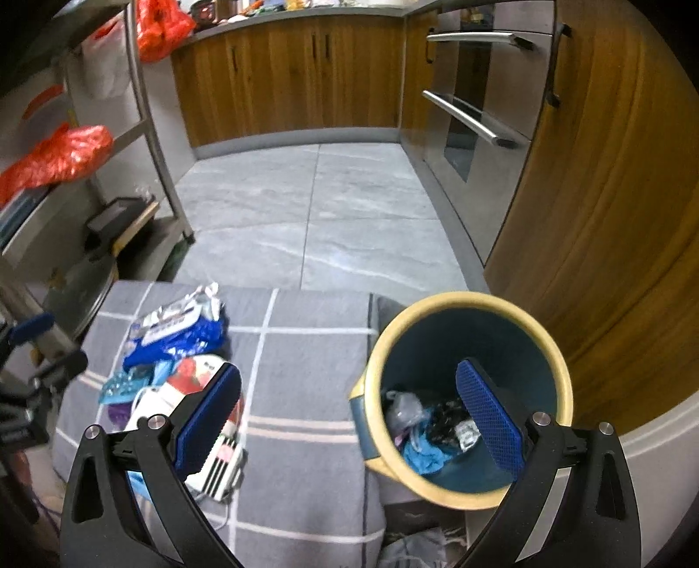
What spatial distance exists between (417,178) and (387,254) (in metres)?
0.528

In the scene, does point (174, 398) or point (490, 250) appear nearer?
point (174, 398)

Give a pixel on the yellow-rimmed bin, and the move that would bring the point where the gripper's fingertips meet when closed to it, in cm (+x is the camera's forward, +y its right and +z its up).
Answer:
(472, 306), offset (19.4, 15.6, 1.4)

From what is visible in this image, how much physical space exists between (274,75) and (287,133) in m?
0.351

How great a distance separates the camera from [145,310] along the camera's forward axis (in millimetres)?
347

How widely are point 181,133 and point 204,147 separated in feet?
0.601

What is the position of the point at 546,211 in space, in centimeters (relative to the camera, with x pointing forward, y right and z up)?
(32.9, 31.0, 12.2)

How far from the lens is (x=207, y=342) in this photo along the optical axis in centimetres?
28.4

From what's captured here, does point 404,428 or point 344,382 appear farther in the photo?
point 404,428

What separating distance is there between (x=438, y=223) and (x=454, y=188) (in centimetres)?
17.3

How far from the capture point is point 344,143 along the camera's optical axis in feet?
4.373

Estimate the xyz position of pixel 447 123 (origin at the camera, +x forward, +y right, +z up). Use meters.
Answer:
(0.663, 0.291, 0.498)

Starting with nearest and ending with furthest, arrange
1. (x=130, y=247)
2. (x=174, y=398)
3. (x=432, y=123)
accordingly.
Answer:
(x=174, y=398) < (x=130, y=247) < (x=432, y=123)

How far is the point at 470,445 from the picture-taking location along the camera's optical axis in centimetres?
35.8

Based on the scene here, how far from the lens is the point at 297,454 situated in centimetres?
23.5

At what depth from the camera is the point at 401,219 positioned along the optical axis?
0.868m

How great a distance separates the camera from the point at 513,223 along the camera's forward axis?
1.413ft

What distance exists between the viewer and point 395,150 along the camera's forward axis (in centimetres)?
126.8
